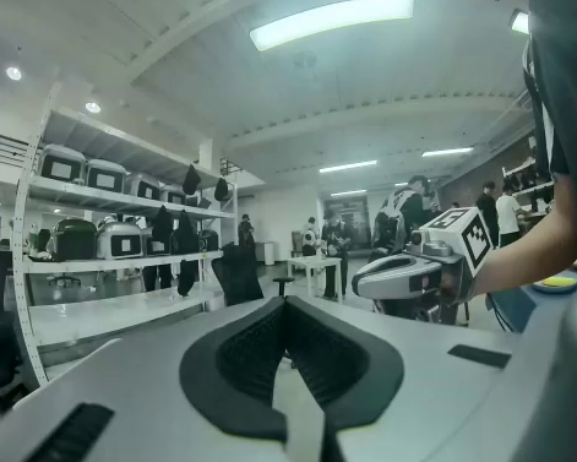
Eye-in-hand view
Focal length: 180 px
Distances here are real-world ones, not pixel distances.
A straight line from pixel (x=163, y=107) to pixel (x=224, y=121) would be 0.98 meters long.
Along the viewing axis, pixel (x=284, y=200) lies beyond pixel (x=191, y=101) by 3.62 meters.
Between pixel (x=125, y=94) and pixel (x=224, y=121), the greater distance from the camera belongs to pixel (x=224, y=121).
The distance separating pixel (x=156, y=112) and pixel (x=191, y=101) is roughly 0.49 meters.
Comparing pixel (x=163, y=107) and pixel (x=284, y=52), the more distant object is pixel (x=163, y=107).
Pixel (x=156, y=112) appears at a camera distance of 1.67 meters.
